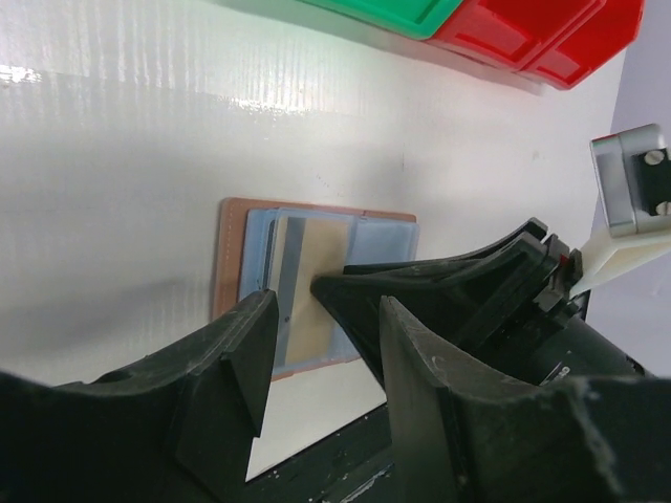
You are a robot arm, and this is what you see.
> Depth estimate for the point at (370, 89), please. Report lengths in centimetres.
25.1 cm
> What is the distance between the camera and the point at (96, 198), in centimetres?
16.1 cm
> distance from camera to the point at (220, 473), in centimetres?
8.2 cm
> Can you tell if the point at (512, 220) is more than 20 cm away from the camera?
yes
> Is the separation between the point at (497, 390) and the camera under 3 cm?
no
